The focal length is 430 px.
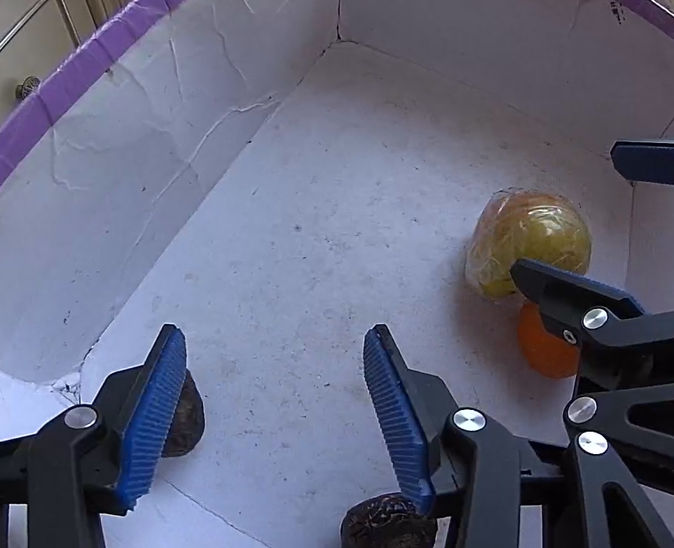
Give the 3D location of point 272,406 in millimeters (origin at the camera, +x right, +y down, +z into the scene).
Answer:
(-26, 58, 180)

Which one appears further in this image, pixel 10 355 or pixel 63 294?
pixel 63 294

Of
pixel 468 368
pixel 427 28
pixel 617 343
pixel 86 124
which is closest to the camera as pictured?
pixel 617 343

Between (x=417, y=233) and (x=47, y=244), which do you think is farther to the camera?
(x=417, y=233)

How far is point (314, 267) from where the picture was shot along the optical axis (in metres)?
0.208

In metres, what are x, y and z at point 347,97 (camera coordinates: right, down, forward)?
(0.009, -0.110, 0.255)

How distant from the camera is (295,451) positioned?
0.173m

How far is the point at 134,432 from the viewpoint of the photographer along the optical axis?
0.244 feet

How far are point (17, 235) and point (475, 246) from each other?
7.22 inches

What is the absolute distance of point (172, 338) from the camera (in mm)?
108

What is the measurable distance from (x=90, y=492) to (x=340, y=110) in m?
0.240

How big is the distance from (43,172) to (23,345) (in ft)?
0.226

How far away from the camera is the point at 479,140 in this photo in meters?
0.249

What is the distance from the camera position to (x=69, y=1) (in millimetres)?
311

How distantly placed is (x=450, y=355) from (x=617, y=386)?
110 millimetres

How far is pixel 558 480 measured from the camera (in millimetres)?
70

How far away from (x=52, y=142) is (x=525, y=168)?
247 millimetres

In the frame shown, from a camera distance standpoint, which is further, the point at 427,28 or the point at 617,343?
the point at 427,28

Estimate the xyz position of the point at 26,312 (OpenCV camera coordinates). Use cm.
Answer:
(-11.2, 1.7, 12.8)

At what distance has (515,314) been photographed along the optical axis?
0.673 ft

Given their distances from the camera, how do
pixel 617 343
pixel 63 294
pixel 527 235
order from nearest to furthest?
pixel 617 343 → pixel 63 294 → pixel 527 235

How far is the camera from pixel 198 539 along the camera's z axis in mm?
150

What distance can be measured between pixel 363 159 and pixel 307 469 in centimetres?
16.3
